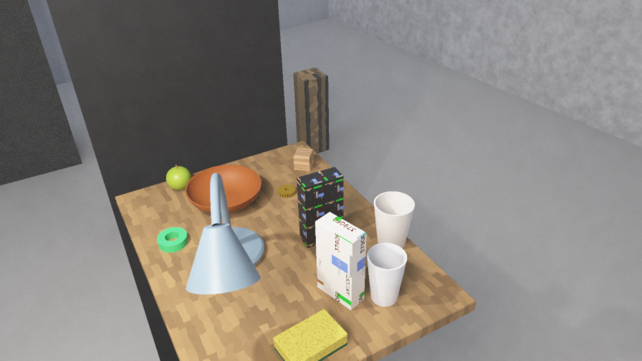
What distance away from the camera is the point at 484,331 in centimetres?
203.3

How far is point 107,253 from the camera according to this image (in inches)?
96.50

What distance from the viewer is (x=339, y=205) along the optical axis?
1123 millimetres

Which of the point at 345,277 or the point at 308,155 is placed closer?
the point at 345,277

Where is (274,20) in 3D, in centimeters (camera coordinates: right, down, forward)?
(-12.9, -44.8, 145.4)

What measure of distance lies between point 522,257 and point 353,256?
5.567ft

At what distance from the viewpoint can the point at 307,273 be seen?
1086 mm

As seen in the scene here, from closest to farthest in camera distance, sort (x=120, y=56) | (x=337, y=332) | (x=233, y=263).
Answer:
1. (x=233, y=263)
2. (x=337, y=332)
3. (x=120, y=56)

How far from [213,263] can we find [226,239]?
41mm

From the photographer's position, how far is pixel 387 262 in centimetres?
101.5

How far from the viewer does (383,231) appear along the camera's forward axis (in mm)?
1105

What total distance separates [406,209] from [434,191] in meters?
1.724

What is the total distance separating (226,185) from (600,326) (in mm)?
1615

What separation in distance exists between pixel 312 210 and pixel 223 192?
7.84 inches

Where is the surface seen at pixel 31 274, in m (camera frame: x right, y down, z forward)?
(-1.308, 0.425, 2.344)

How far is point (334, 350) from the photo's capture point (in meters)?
0.919

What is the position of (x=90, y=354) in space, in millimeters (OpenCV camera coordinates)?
(-880, 664, 1984)

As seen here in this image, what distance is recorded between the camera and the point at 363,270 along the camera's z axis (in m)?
0.973

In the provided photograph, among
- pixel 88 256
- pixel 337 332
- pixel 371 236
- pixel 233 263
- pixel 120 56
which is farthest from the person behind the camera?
pixel 88 256

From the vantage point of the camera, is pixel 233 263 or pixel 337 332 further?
pixel 337 332

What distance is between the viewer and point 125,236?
5.114 feet

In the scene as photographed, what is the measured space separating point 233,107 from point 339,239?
739mm
